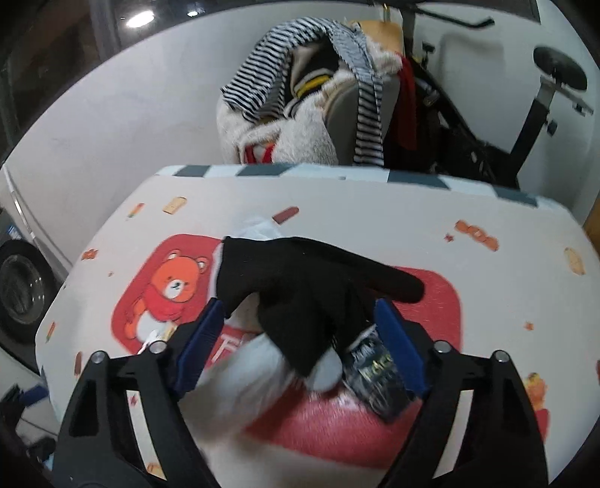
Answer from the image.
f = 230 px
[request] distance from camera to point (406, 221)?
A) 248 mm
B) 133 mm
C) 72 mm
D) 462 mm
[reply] A
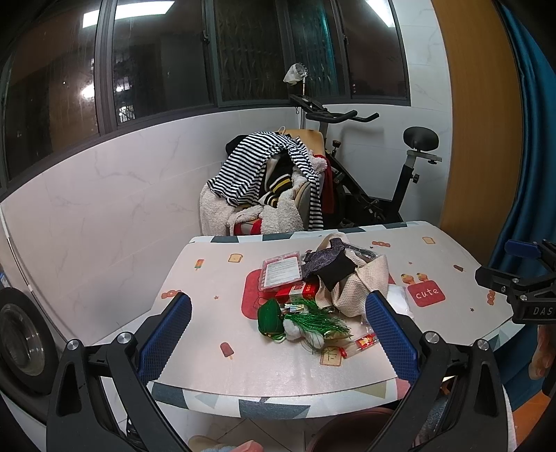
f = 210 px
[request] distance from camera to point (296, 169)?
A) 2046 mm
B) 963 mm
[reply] B
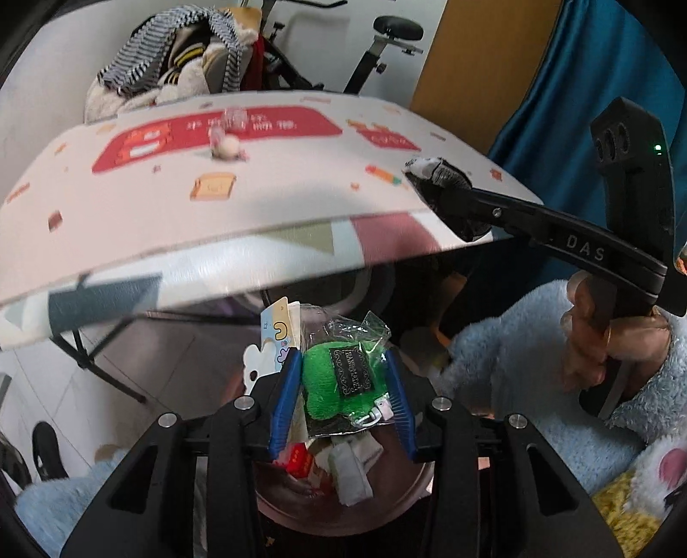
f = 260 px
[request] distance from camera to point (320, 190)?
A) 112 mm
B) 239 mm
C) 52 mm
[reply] B
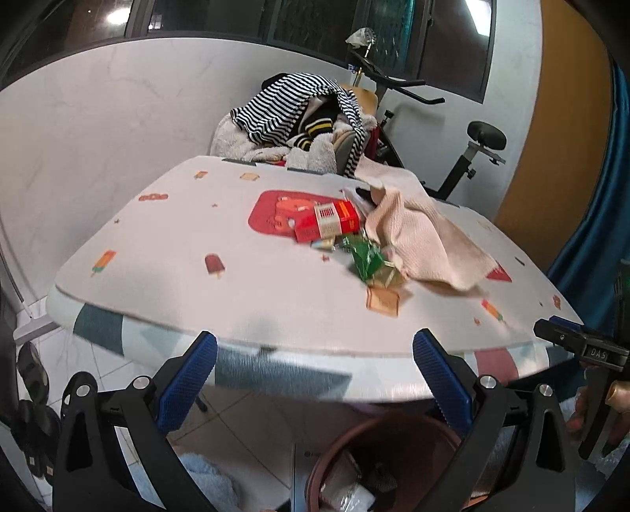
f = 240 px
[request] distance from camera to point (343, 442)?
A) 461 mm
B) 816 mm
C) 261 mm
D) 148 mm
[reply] C
